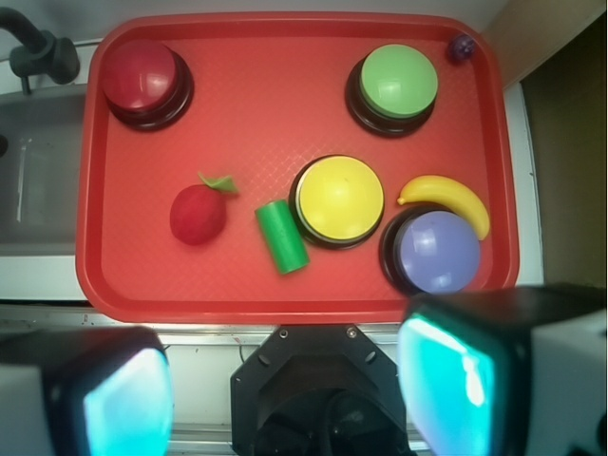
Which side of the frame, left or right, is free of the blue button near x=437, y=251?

Left

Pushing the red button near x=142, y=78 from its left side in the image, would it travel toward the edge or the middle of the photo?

The middle

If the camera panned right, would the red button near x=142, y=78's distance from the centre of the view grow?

Yes

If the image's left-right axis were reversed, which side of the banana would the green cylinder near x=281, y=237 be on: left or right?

Right

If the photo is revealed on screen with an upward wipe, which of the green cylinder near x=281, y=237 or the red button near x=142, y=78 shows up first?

The green cylinder

